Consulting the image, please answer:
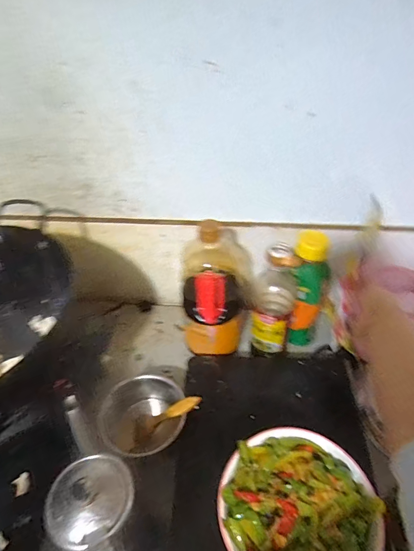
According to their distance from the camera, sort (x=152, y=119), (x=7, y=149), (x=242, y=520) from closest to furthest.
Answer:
1. (x=242, y=520)
2. (x=152, y=119)
3. (x=7, y=149)

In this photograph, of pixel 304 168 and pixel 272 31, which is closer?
pixel 272 31

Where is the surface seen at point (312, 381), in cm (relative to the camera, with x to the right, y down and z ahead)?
(18.9, 19.0, 66.9)

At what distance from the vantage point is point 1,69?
0.581 m

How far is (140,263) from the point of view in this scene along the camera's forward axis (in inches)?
31.03

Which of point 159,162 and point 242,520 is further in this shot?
point 159,162

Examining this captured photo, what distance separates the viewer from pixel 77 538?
350 mm

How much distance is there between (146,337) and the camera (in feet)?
2.525

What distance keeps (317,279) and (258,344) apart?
0.159m

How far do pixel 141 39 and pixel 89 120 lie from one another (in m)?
0.154

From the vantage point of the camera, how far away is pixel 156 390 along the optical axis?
0.607m

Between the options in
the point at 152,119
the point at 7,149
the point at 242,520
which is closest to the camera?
the point at 242,520

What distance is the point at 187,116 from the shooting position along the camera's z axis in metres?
0.595

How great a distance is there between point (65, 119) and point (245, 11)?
1.060 feet

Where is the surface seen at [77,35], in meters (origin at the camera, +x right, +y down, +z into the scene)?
(-0.184, -0.342, 0.530)

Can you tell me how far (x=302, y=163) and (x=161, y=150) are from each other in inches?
9.58

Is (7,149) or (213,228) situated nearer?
(213,228)

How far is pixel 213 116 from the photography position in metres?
0.588

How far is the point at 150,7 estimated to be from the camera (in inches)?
19.76

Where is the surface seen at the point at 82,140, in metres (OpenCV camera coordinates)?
(-0.213, -0.231, 0.638)

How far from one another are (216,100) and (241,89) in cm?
4.1

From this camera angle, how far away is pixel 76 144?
0.641m

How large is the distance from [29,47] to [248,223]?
1.471 ft
